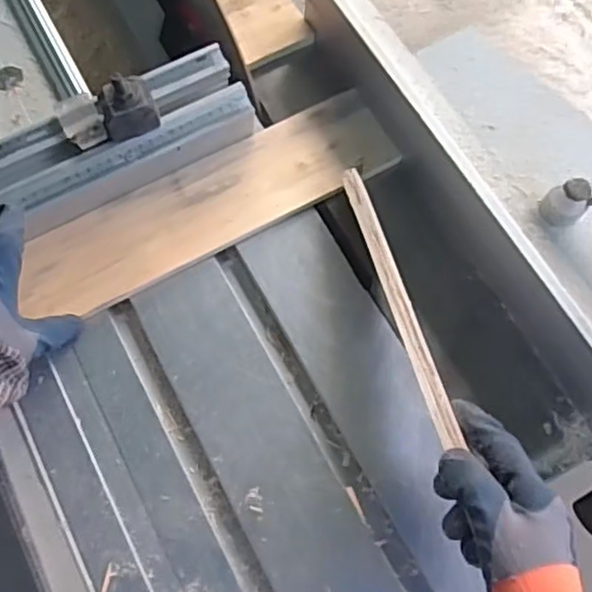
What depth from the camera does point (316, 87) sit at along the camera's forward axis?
67.4 centimetres

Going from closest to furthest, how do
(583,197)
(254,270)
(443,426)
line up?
(443,426), (583,197), (254,270)

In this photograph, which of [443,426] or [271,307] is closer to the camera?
[443,426]

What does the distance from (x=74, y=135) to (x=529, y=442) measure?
46.8 centimetres

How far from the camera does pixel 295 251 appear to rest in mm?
591

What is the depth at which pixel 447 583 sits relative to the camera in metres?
0.51

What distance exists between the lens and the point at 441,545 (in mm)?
516

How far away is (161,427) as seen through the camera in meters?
0.54

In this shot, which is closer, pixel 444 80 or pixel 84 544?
pixel 84 544

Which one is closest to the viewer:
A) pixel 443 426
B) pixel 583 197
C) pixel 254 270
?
pixel 443 426

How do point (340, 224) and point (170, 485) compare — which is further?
point (340, 224)

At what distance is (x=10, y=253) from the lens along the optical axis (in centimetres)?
49.4

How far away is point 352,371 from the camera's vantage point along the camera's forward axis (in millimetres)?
566

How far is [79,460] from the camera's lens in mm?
520

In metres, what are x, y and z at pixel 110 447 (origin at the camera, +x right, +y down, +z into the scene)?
(-0.154, 0.125, 0.526)

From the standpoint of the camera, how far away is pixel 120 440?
1.734 ft

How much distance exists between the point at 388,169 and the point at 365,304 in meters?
0.14

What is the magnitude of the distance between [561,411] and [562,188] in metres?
0.19

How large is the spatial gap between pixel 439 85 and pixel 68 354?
0.42 meters

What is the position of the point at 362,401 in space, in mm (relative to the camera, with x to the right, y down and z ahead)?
(55, 90, 558)

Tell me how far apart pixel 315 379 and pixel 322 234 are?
0.442 ft

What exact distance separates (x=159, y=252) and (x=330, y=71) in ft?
0.91

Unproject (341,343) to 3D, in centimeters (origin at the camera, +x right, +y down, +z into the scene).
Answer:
(3.9, 4.1, 57.2)
